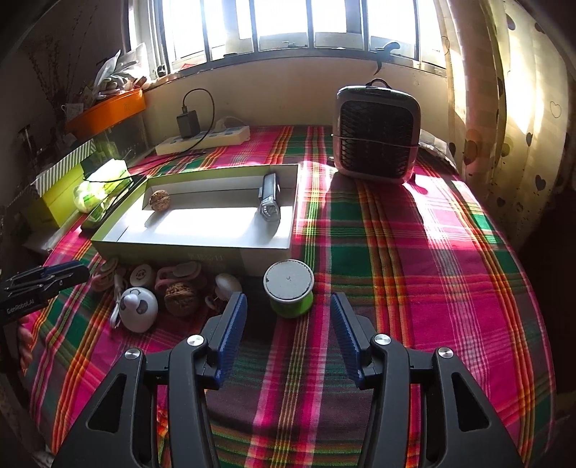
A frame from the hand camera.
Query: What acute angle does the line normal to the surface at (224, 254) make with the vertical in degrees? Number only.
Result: 86
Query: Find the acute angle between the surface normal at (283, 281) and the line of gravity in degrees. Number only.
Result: 4
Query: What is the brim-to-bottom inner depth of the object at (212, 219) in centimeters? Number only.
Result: 3.5
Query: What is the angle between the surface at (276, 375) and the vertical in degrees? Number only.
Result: 90
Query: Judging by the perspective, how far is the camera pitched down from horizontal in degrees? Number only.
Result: 42
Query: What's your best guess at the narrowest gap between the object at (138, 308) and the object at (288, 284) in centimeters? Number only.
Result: 9.3
